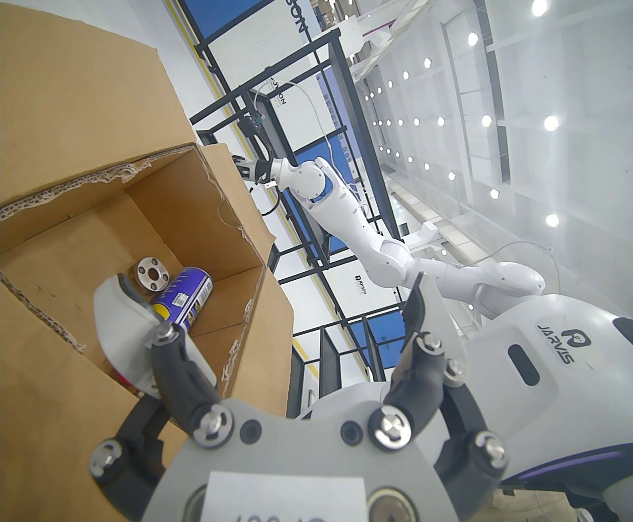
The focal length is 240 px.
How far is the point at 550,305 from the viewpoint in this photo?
1.221 feet

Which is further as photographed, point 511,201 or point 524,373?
point 511,201

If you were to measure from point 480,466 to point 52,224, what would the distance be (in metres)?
0.385

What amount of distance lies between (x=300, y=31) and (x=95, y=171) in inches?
123.12

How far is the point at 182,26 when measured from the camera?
7.283ft

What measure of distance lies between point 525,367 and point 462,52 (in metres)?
5.597

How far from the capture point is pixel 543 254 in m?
3.908

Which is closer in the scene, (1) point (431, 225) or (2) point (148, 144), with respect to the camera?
(2) point (148, 144)

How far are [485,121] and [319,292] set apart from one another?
4.181m

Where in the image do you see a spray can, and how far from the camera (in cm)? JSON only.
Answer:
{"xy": [184, 296], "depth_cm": 34.5}

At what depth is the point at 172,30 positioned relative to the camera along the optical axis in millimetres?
2050

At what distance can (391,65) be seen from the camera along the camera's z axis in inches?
198.23

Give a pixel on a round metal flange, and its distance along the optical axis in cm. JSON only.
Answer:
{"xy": [142, 278], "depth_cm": 33.3}

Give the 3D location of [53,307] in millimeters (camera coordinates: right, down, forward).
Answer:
(-267, 45, 236)

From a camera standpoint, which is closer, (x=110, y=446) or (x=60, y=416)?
(x=110, y=446)

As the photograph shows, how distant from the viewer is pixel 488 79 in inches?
139.67

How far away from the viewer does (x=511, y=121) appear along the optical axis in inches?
144.61

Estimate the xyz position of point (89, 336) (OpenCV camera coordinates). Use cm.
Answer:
(-24.9, 8.3, 26.3)

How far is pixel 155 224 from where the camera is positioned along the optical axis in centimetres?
39.6
